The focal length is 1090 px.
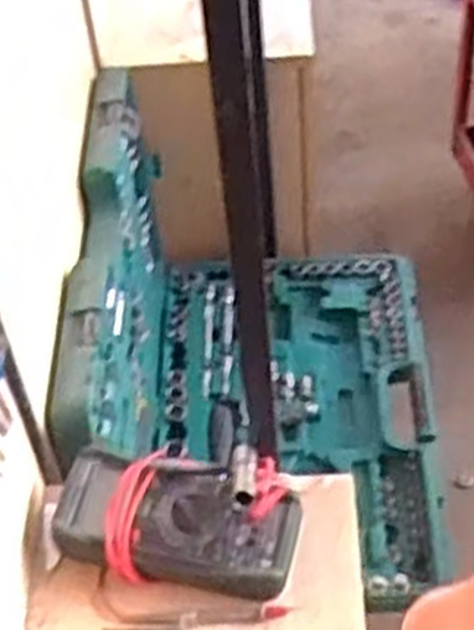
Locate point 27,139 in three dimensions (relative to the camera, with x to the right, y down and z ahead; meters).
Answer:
(-0.318, -0.265, 1.668)

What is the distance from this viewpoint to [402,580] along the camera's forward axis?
1.279 meters

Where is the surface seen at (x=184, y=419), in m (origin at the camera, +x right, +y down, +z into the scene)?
(-0.072, 0.143, 1.484)

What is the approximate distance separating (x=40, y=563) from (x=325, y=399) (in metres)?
0.637

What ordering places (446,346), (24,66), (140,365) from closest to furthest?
(140,365) < (24,66) < (446,346)

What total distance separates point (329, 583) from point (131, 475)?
7.54 inches

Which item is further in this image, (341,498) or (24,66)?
(24,66)

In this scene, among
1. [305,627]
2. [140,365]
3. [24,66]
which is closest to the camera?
[305,627]

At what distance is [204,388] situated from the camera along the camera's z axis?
1539mm

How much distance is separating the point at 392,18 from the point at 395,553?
1.600 meters

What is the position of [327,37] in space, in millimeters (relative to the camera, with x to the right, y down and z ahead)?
(203, -620, 2469)

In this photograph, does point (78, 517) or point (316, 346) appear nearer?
point (78, 517)

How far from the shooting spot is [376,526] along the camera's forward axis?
1.346 metres

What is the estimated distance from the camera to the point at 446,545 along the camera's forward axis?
4.358ft

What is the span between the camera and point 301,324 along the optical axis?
159.8 centimetres

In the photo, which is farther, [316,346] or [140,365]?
[316,346]

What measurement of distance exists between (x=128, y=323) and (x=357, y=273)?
1.421ft

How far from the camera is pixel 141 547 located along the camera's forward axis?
0.911 metres

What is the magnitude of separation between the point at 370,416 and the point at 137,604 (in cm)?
65.8

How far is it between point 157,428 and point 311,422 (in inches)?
8.35

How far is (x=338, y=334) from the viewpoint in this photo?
5.198 feet

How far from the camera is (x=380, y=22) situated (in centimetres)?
253.1

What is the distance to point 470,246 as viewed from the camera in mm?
1870
